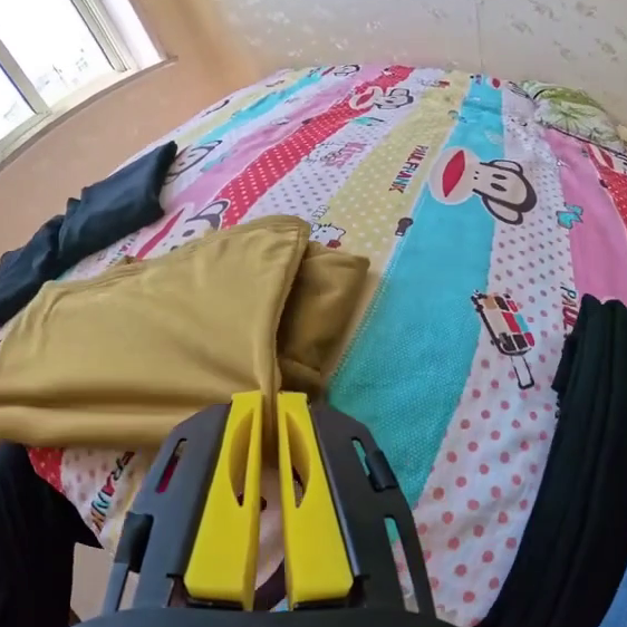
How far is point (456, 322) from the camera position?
1.028ft

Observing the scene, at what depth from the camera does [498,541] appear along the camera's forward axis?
17.3 centimetres

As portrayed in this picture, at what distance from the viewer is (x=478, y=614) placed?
0.443 ft

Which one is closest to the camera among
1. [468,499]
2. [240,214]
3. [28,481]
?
[468,499]

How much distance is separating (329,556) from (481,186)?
57.7 cm

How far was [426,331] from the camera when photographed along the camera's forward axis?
308 millimetres

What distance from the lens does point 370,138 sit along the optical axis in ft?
2.108

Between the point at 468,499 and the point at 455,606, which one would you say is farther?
the point at 468,499

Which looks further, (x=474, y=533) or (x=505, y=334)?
(x=505, y=334)

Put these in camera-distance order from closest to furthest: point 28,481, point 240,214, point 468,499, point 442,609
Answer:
point 442,609
point 468,499
point 28,481
point 240,214

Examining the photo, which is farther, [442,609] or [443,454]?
[443,454]

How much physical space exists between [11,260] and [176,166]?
52.5 centimetres

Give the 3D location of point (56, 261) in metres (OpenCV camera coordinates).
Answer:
(-0.536, -0.151, 0.534)

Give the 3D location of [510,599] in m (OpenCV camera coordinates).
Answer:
(0.144, 0.171, 0.126)

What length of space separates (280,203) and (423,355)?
0.339 metres

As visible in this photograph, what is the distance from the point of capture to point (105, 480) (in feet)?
0.760

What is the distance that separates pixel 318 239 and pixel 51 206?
1394 millimetres

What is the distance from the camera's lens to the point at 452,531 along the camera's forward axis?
185mm

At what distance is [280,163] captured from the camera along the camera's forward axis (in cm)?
62.6

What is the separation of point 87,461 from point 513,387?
44.4 centimetres

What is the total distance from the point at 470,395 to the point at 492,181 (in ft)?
1.367

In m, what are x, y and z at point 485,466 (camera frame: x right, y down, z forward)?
(0.148, 0.114, 0.217)

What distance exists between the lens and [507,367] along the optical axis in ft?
0.912
